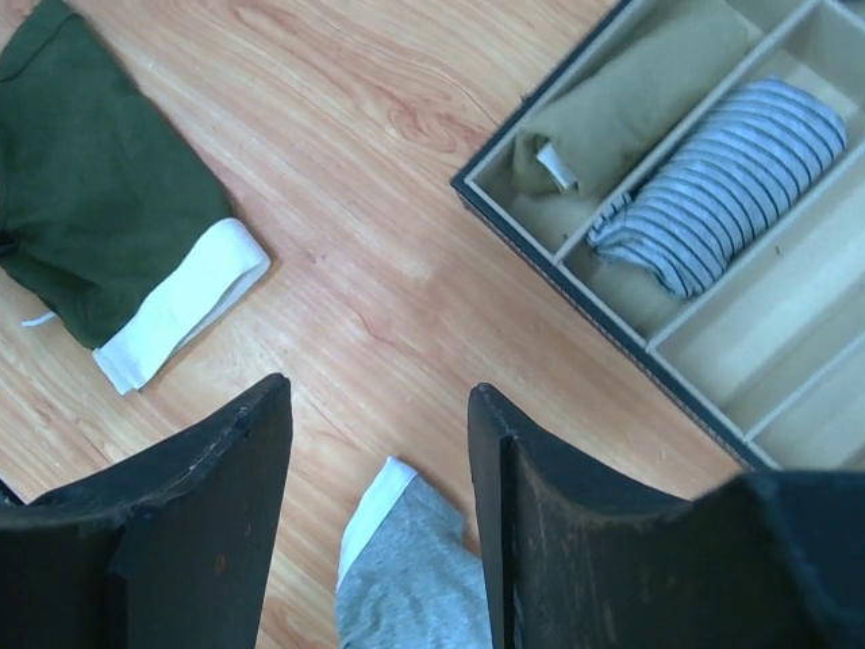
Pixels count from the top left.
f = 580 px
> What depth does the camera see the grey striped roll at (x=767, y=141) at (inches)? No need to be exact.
10 inches
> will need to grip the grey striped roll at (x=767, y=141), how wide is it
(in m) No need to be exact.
0.05 metres
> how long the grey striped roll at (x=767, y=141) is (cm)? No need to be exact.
10 centimetres
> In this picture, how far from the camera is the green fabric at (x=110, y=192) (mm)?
376 millimetres
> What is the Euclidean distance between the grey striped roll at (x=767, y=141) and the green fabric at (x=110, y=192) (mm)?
370 millimetres
